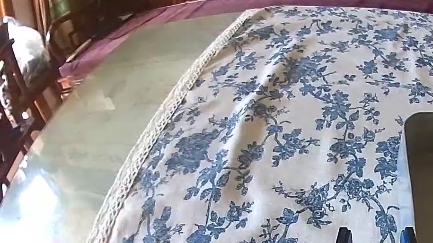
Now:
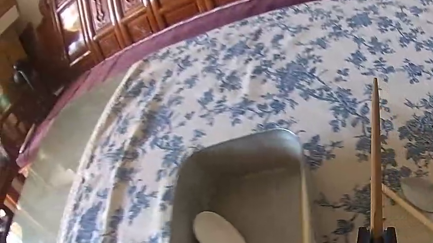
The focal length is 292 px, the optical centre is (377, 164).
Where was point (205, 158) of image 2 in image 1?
[424, 122]
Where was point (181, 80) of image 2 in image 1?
[326, 41]
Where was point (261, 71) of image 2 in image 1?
[425, 63]
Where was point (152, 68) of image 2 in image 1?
[279, 19]
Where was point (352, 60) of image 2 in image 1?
out of view
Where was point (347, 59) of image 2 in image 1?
out of view
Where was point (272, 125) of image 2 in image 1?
out of view
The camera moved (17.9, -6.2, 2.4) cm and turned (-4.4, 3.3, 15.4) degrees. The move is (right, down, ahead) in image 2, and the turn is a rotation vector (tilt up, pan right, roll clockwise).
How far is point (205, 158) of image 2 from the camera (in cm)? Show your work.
Match in image 1: (424, 122)
Lens distortion: too large to triangulate
Depth by eye ≈ 24.4 cm
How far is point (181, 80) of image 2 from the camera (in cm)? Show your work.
Match in image 1: (326, 41)
Lens distortion: too large to triangulate
Depth by eye ≈ 41.9 cm
